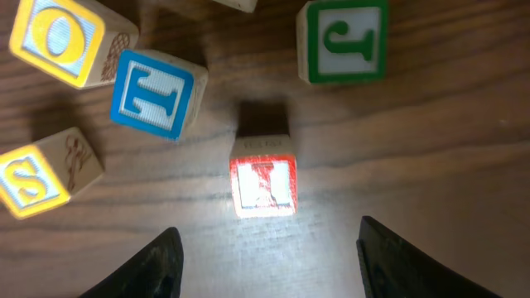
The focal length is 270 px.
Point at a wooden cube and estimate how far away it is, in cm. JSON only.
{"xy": [262, 156], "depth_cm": 11.7}
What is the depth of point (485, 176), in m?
0.15
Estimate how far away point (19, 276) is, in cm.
17.5
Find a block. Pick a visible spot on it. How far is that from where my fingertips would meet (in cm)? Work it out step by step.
Where the fingertips would meet: pixel (261, 246), depth ≈ 9.5 cm
Block: pixel (52, 168), depth ≈ 11.9 cm
Ahead = object depth − fingertip depth = 11.9 − 9.5 = 2.4 cm
Right of the fingertips ≈ -9.4 cm
Down from the fingertips ≈ -2.6 cm
Straight-line distance = √(ahead² + right² + down²) = √(2.4² + (-9.4)² + (-2.6)²) = 10.0 cm
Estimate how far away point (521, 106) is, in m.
0.14
